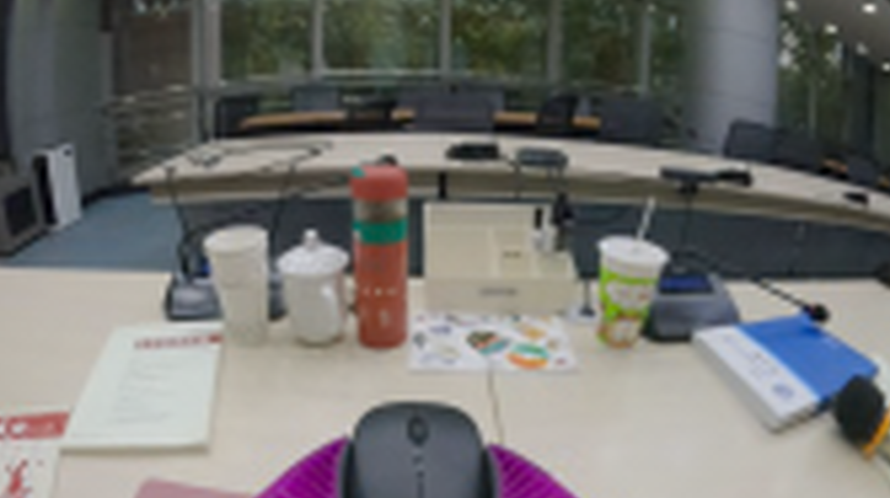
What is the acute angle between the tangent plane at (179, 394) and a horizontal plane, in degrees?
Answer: 1°
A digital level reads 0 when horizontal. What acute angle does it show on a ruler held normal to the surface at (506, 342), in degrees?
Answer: 89°
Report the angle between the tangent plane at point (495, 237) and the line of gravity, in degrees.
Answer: 61°
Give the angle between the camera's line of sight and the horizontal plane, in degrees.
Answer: 21°
